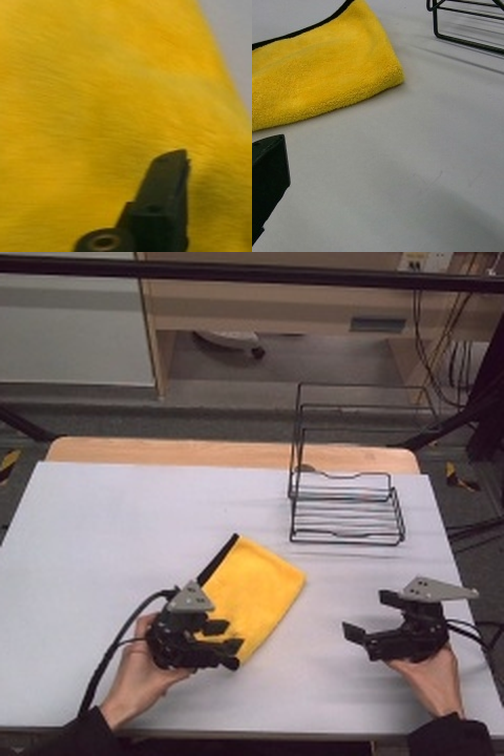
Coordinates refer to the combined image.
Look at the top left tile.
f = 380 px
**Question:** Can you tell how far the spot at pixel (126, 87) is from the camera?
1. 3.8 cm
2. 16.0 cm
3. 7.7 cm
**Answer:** 2

